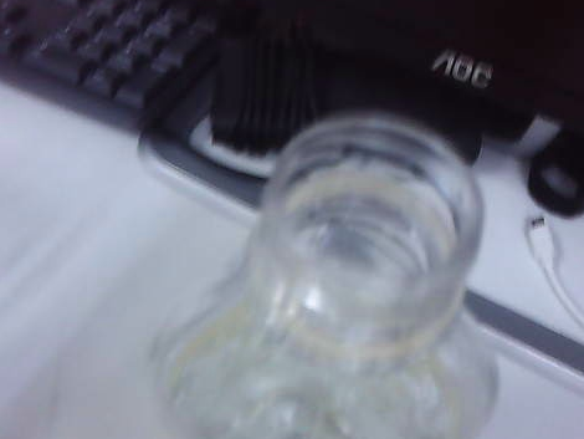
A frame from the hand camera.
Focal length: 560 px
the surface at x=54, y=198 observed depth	0.28 metres
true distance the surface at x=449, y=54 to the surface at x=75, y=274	0.19 metres
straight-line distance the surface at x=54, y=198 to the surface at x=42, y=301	0.06 metres
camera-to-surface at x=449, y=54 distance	0.23 metres
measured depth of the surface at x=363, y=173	0.31 metres
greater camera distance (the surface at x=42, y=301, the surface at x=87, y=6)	the surface at x=87, y=6
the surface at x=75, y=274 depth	0.26 metres
